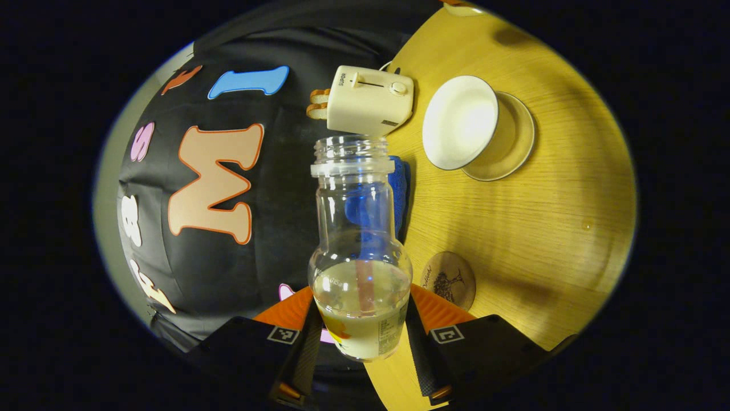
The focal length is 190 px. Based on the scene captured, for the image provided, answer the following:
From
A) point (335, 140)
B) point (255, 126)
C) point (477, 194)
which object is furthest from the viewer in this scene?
point (255, 126)

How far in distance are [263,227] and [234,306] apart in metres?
0.364

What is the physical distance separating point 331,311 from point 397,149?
356mm

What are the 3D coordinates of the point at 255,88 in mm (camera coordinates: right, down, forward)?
(-327, -406, 350)

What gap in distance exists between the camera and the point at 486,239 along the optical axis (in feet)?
0.461

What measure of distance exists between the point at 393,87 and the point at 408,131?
4.18 inches

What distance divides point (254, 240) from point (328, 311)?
0.460 meters

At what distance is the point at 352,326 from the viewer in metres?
0.086

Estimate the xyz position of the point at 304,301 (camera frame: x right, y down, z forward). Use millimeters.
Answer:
(-41, 70, 104)

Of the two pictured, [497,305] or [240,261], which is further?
[240,261]

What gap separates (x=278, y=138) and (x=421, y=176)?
1.317 feet

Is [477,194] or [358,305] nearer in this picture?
[358,305]

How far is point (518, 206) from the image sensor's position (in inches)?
4.32

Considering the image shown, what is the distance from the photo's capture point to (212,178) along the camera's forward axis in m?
0.373

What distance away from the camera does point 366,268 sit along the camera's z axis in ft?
0.280

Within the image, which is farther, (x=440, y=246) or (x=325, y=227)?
(x=440, y=246)

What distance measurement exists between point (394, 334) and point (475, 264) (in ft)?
0.350

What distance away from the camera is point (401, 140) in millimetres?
351

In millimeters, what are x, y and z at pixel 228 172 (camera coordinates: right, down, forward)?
(-375, -115, 390)

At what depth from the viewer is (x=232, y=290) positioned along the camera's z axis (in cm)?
42.1

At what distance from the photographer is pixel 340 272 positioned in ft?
0.282

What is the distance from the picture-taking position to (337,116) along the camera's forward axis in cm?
32.2

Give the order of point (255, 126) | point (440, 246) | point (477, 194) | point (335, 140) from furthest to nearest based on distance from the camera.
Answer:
point (255, 126) > point (440, 246) > point (477, 194) > point (335, 140)
